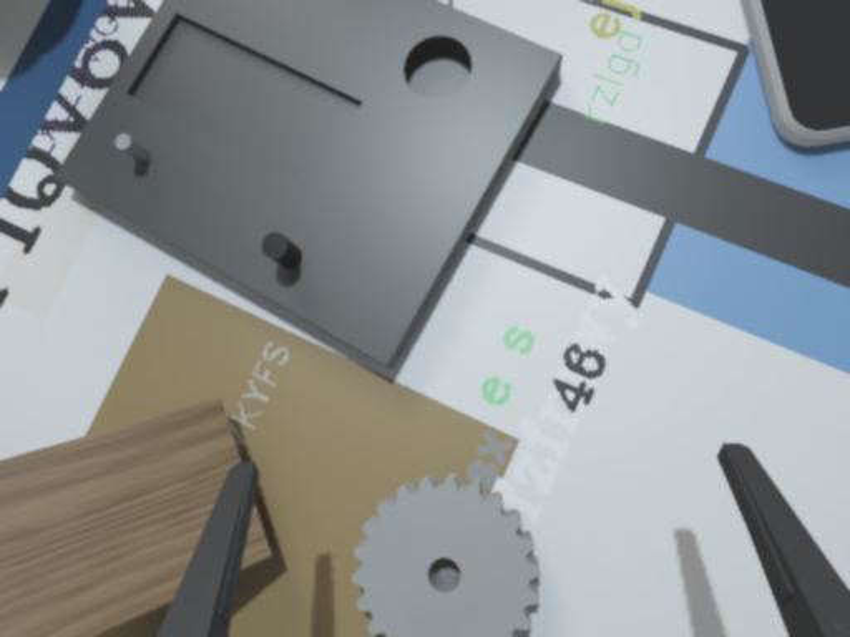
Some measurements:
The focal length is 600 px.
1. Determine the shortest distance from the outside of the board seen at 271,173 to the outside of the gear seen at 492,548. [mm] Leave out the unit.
36
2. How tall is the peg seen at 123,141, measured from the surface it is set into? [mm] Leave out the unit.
12
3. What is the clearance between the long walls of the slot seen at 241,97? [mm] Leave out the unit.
34
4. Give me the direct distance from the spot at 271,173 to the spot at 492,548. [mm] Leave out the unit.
138
